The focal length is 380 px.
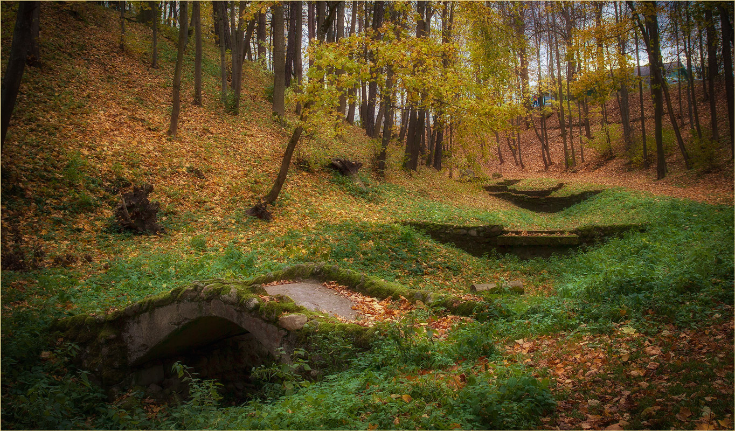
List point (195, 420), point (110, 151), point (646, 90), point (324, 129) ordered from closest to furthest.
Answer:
point (195, 420), point (110, 151), point (324, 129), point (646, 90)

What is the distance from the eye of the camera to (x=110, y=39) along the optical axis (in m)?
17.5

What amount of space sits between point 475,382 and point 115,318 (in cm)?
562

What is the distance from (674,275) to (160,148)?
43.2ft

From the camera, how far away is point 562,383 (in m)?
3.66

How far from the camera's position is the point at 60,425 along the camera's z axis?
4.65 metres

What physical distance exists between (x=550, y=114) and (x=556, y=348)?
36.2 meters

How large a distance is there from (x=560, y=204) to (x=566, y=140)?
11.4m

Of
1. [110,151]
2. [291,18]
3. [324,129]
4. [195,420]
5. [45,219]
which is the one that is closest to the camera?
[195,420]

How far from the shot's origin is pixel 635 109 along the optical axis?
2730 centimetres

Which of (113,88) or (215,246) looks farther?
(113,88)

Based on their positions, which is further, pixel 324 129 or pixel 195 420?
pixel 324 129

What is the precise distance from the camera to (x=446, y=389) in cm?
350

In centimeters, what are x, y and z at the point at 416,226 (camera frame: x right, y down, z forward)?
(156, 35, 1224)

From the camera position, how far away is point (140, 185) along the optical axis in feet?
33.7

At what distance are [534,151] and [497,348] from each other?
1231 inches

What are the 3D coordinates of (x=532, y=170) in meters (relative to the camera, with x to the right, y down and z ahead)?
(12.31, -3.37, 28.69)

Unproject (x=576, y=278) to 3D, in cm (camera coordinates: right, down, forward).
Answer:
(422, 128, 773)

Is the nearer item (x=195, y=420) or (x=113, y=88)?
(x=195, y=420)

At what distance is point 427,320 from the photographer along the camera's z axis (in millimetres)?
5434

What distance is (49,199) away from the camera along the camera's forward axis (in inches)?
348

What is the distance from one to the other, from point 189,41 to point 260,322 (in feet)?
75.2

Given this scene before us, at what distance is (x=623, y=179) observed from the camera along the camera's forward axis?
1970 centimetres
